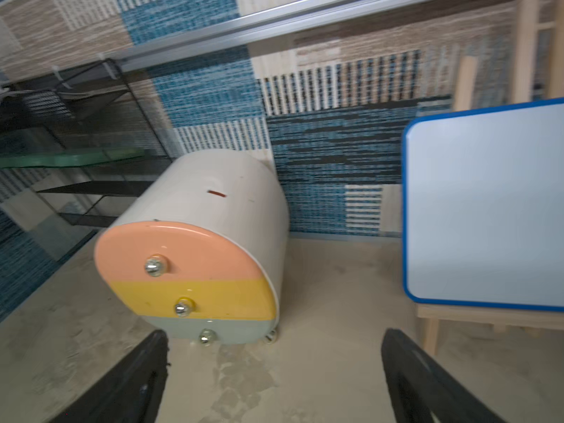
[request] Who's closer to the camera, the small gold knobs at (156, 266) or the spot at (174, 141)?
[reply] The small gold knobs at (156, 266).
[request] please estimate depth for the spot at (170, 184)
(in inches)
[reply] About 12.0in.
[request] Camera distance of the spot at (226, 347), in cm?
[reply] About 39.5cm.
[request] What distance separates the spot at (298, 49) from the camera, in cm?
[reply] About 36.2cm.
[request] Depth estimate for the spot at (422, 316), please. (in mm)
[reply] About 296mm.
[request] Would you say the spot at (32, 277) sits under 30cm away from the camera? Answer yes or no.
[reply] No.
